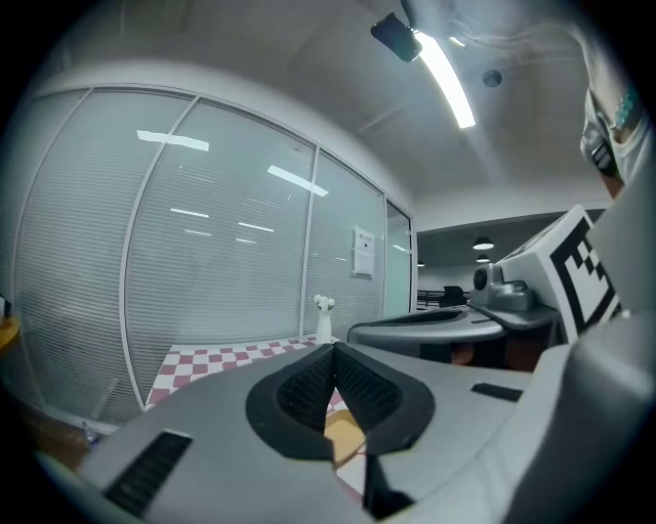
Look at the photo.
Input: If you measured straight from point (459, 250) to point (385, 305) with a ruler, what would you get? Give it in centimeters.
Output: 406.0
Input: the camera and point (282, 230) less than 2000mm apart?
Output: Yes.
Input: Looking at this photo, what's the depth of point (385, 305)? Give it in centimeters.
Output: 173.7
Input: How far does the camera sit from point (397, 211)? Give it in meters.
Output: 2.146
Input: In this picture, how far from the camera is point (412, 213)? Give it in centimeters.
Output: 242.4
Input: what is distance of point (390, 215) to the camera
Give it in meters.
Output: 1.994
